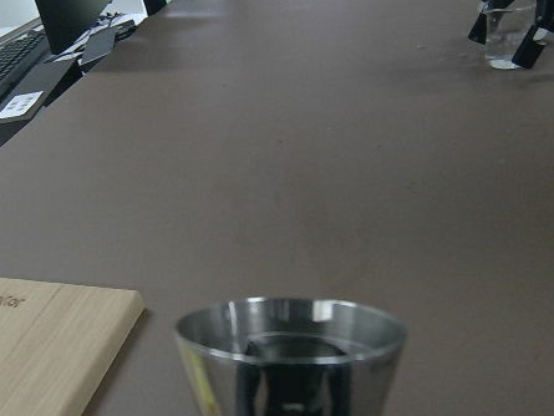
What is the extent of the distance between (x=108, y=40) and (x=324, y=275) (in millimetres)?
849

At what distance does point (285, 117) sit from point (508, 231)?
0.270 meters

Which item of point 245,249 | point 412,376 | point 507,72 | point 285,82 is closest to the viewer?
point 412,376

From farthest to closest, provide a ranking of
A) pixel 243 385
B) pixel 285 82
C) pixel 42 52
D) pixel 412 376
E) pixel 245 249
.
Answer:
pixel 42 52
pixel 285 82
pixel 245 249
pixel 412 376
pixel 243 385

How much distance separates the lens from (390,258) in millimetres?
405

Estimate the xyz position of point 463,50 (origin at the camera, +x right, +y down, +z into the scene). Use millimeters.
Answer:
(206, -174, 661)

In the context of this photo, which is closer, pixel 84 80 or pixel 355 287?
pixel 355 287

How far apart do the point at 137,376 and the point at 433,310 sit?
18.8 centimetres

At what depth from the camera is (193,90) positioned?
27.74 inches

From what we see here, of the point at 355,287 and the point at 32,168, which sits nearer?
the point at 355,287

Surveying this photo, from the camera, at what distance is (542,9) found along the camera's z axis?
55.8 cm

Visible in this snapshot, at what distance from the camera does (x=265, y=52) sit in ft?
2.498

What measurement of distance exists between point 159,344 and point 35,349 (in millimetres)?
80

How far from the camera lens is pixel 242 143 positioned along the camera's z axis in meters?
0.576

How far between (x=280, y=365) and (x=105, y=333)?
300mm

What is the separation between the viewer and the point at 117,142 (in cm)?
62.4

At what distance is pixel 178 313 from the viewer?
0.394 meters

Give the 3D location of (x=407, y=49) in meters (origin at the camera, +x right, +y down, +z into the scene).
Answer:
(0.152, -0.185, 0.692)

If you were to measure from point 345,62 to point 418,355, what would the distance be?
1.433ft

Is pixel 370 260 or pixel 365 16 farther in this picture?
pixel 365 16

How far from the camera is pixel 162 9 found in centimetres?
102.6

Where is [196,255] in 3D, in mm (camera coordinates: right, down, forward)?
(-62, 37, 443)

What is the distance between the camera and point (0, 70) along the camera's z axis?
1.135 metres
